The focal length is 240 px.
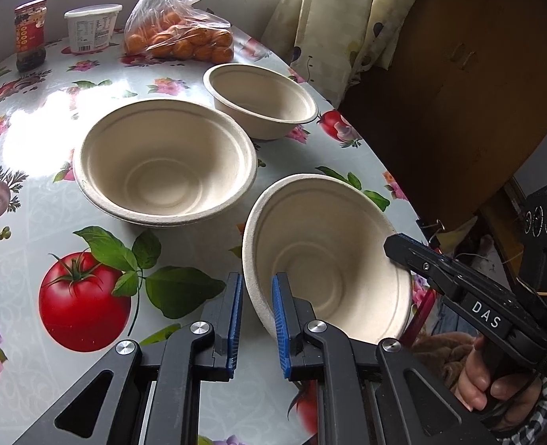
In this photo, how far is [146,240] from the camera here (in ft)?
0.508

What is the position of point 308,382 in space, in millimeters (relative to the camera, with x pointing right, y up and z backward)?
(27, -110, -141)

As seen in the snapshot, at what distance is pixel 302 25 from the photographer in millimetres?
435

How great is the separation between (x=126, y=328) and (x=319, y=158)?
268mm

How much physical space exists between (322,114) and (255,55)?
0.669ft

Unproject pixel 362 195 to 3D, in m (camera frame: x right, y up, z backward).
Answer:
(0.069, 0.020, -0.178)

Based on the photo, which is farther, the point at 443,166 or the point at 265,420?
the point at 443,166

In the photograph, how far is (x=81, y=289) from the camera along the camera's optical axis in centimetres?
11.6

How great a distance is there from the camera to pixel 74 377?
3.31 inches

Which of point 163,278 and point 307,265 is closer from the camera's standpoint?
point 163,278

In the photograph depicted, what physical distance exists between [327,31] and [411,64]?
528 millimetres

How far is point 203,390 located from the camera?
11.6 centimetres

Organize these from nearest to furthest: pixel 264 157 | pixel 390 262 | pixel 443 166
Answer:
1. pixel 390 262
2. pixel 264 157
3. pixel 443 166

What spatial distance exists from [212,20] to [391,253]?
0.476 m

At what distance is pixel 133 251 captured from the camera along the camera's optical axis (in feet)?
0.481

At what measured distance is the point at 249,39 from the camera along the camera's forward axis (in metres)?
0.415

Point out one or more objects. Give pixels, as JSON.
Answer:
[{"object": "white tub", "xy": [92, 27]}, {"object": "dark cabinet", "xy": [455, 71]}, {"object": "red jar", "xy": [31, 33]}]

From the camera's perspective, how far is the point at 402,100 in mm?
791
